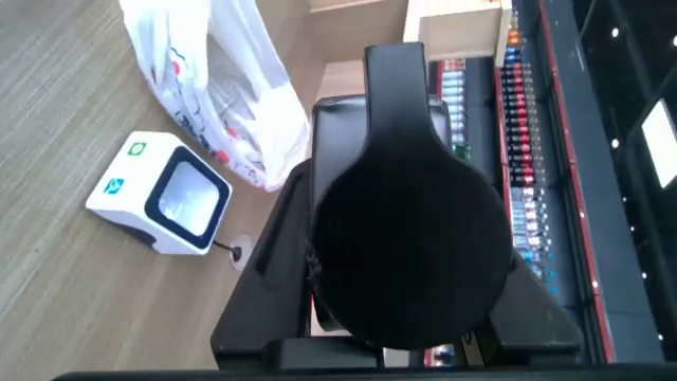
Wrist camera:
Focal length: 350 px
pixel 46,35 camera distance	29.2 cm
measured depth of pixel 197,348	50.3 cm
pixel 141,153 to pixel 46,35 straight line	12.1 cm
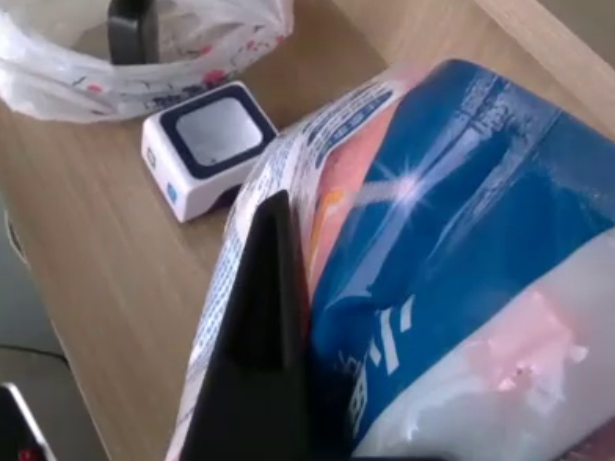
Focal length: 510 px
pixel 102,250 camera distance	45.9 cm
measured depth of pixel 515,16	36.1 cm
pixel 515,16 to pixel 408,3 straight line	23.3 cm
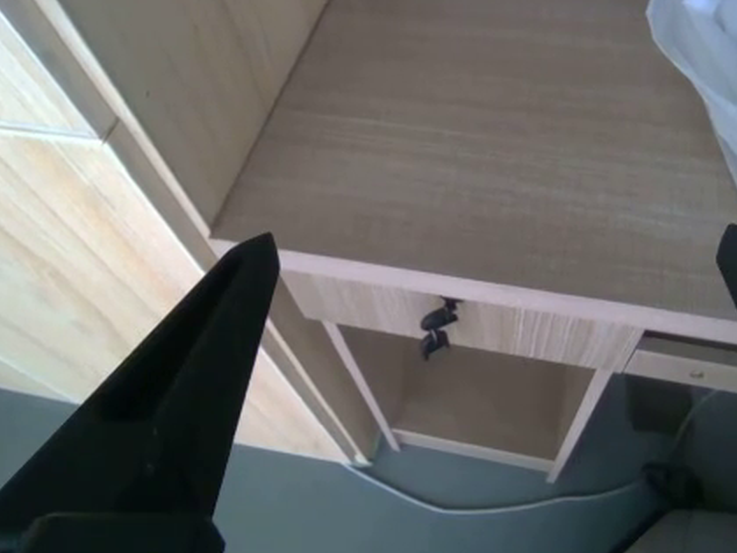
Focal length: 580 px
pixel 476,297 camera distance	37.3 cm
measured depth of pixel 588,46	46.0 cm
pixel 476,297 to pixel 427,422 straight line	54.4 cm
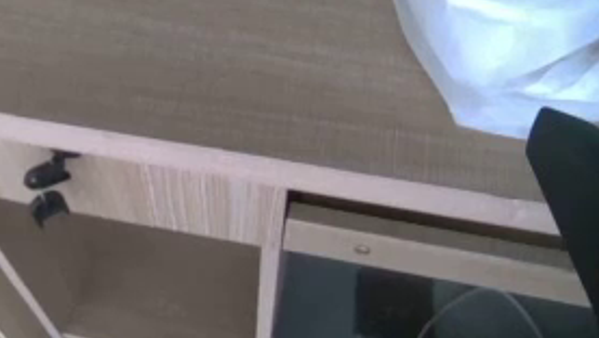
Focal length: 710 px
pixel 407,228 camera distance	45.7 cm
measured depth of pixel 221,57	40.6 cm
pixel 407,228 to pixel 565,96 straight line	13.2 cm
